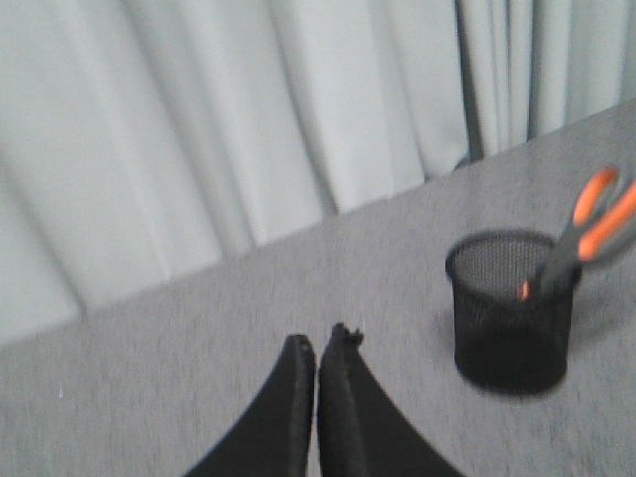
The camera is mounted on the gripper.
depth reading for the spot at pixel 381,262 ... 57.5 cm.
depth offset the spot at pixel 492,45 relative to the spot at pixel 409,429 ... 59.6 cm.
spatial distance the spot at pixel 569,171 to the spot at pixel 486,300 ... 39.6 cm.
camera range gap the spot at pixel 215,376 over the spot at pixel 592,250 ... 12.2 cm.
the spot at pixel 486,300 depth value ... 36.0 cm.
